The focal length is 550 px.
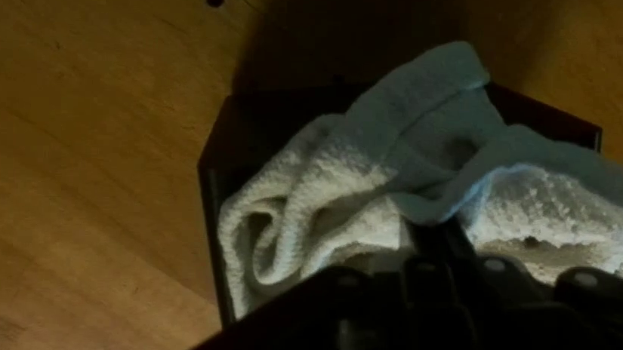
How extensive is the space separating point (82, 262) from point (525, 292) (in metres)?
0.28

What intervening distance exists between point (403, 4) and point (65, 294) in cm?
25.7

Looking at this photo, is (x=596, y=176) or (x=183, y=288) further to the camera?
(x=183, y=288)

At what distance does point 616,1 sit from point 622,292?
243mm

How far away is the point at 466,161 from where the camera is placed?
0.529ft

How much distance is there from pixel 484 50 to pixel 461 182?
0.18m

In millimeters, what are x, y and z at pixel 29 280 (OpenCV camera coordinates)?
(-164, 61, 330)

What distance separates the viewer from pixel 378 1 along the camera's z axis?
29.2cm

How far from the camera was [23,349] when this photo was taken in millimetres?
344

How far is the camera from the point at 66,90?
29.7cm

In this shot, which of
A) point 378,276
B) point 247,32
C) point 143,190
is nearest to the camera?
point 378,276

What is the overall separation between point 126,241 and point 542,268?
23.9 centimetres

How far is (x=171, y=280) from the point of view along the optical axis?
1.103 feet

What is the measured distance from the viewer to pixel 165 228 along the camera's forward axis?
0.33 m

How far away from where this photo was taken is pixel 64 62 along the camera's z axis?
29.2cm

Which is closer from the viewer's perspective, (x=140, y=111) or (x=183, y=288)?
(x=140, y=111)

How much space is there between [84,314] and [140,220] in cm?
7.1

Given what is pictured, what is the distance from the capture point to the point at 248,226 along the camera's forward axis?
0.586 feet

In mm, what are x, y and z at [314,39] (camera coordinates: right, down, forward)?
(2, -73, 296)

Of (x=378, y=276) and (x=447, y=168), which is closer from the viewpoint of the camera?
(x=378, y=276)

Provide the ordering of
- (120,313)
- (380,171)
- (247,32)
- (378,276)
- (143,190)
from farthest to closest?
(120,313) > (143,190) > (247,32) > (380,171) > (378,276)

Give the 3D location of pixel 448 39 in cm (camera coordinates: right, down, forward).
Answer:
(7.5, -7.4, 30.0)

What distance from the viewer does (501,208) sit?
15.2 cm
